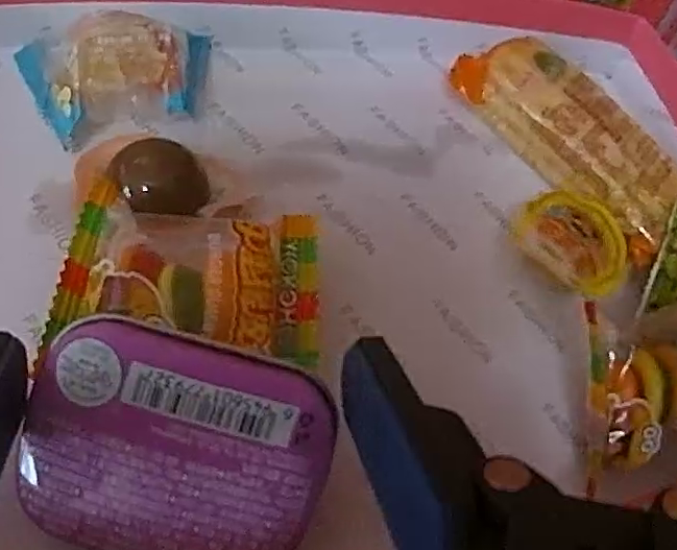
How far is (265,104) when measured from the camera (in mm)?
195

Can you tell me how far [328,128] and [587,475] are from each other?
130mm

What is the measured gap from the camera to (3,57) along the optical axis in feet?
0.576

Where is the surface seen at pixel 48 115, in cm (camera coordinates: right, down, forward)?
(-8.2, -4.5, 16.4)

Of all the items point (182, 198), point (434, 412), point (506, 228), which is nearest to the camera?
point (434, 412)

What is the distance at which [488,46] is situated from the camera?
229mm

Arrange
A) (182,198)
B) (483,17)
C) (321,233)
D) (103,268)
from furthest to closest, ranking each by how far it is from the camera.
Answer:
1. (483,17)
2. (321,233)
3. (182,198)
4. (103,268)

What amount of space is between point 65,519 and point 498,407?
0.365ft

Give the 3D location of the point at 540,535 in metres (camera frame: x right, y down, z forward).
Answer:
(0.028, 0.034, 0.075)

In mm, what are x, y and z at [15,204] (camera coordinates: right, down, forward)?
(-86, -18, 154)

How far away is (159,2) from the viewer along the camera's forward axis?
0.184 metres

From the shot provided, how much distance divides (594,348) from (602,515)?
78 millimetres

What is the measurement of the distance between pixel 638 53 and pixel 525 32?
5.8 centimetres

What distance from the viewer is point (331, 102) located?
203 mm

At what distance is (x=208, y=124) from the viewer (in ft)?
0.607

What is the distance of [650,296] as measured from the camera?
0.609 ft

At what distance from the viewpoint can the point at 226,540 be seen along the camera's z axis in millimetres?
115

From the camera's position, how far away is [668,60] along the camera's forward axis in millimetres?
229

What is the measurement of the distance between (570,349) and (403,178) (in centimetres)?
7.4

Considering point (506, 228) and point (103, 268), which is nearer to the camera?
point (103, 268)

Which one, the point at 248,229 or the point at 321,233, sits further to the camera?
the point at 321,233

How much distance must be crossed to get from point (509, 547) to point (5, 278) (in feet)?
0.428

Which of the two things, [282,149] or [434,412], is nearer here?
[434,412]
